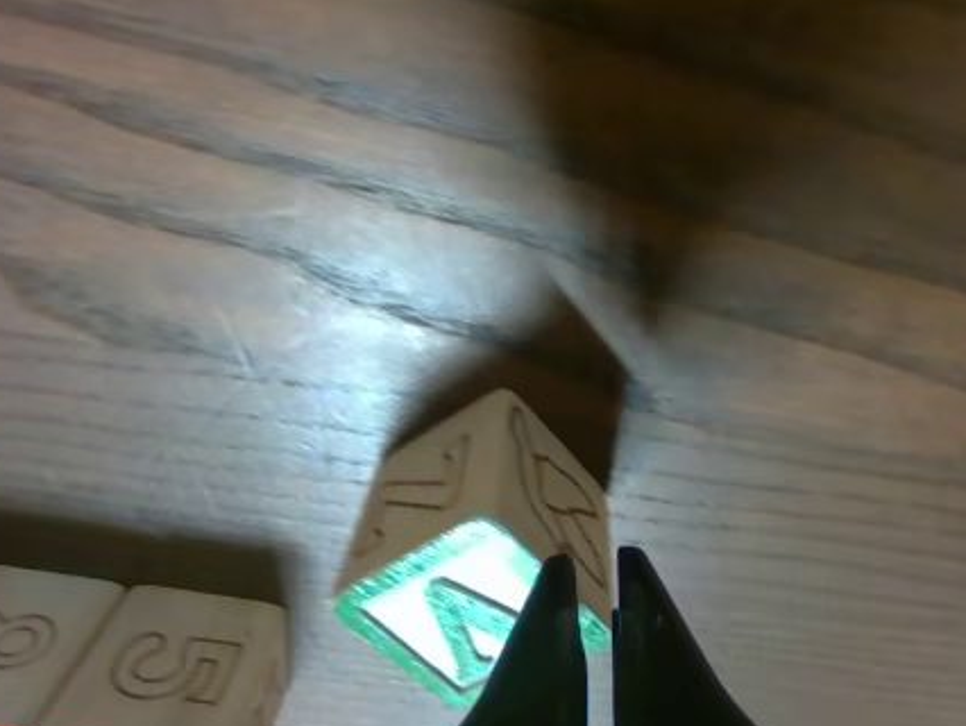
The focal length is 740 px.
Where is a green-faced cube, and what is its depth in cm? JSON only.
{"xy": [486, 500], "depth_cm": 9.7}
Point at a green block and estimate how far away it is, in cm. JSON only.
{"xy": [436, 606], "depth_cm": 10.1}
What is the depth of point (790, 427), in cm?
12.2
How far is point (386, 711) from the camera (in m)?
0.16
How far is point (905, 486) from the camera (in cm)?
12.8
